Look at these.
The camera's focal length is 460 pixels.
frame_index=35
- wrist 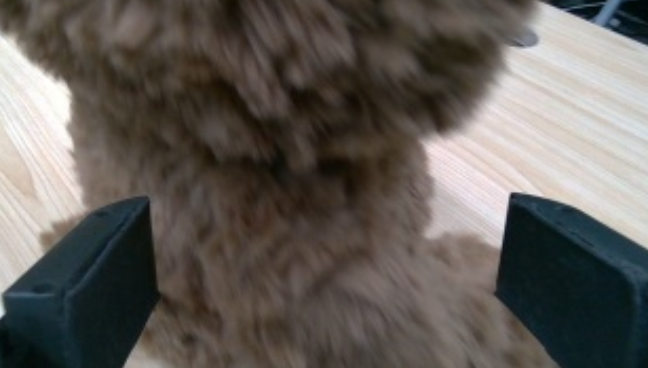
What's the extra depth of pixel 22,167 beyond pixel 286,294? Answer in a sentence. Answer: The additional distance from the camera to pixel 22,167, beyond pixel 286,294, is 4.5 inches.
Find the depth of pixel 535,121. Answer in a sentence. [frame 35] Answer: Judging by eye, pixel 535,121 is 13.4 inches from the camera.
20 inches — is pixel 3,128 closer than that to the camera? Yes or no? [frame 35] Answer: Yes
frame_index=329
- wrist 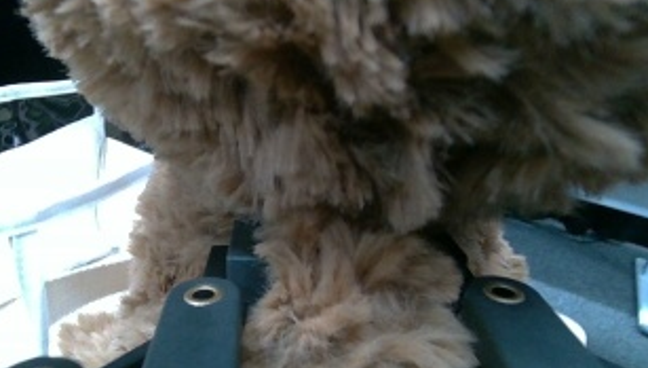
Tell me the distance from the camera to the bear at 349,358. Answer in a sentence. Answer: Measured from the camera, the bear at 349,358 is 2.6 inches away.
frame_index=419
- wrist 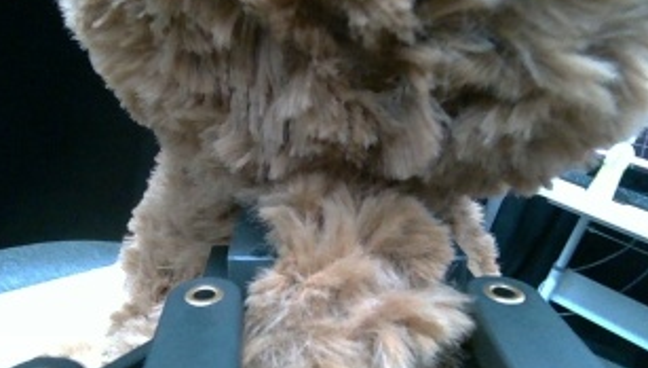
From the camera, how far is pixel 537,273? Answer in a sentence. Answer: The depth of pixel 537,273 is 79.3 inches.
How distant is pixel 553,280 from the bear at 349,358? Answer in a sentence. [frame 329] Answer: The bear at 349,358 and pixel 553,280 sit about 75.5 inches from each other.
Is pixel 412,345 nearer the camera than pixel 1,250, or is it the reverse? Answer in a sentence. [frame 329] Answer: Of pixel 412,345 and pixel 1,250, the lower depth value goes to pixel 412,345.
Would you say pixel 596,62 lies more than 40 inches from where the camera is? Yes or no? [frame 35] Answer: No
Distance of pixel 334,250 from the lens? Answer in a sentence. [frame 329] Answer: Pixel 334,250 has a depth from the camera of 2.9 inches.
